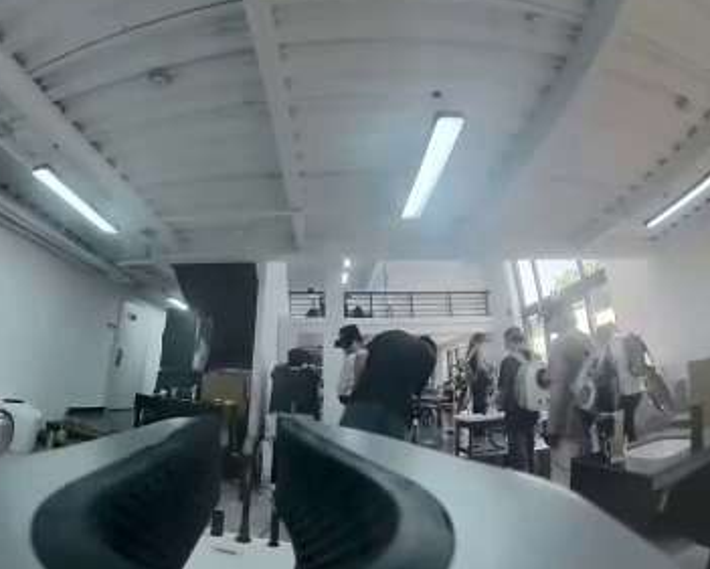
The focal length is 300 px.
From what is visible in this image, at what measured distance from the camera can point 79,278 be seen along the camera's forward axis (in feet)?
9.94

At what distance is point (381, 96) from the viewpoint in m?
1.82

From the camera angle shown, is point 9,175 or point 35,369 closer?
point 9,175

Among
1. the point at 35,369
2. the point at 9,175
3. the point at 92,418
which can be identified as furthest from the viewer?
the point at 92,418

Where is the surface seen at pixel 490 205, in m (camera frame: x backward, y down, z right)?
(-2.844, -0.705, 1.281)

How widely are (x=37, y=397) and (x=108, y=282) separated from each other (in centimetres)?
207.8

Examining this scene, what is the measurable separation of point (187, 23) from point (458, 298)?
7695 millimetres

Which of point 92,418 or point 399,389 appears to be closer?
point 399,389

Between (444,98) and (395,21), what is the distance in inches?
25.73

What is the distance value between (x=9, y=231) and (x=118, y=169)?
5.391ft

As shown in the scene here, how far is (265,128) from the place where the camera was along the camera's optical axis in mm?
1948

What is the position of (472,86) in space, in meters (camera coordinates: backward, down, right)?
(-1.796, -1.232, 0.822)

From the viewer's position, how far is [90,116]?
1430 millimetres

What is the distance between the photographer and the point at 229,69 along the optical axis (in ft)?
4.76

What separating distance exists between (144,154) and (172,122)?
19.21 inches

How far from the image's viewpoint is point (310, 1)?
3.833 ft

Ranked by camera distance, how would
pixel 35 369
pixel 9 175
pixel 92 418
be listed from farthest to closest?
pixel 92 418 → pixel 35 369 → pixel 9 175

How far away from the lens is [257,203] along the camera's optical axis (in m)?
2.82

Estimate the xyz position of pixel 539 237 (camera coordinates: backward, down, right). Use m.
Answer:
(-3.965, -0.569, 2.439)

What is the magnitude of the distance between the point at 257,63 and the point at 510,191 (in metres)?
2.28

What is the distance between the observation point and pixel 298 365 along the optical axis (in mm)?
3527

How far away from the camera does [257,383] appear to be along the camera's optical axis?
10.940ft

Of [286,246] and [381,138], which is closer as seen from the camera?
[381,138]
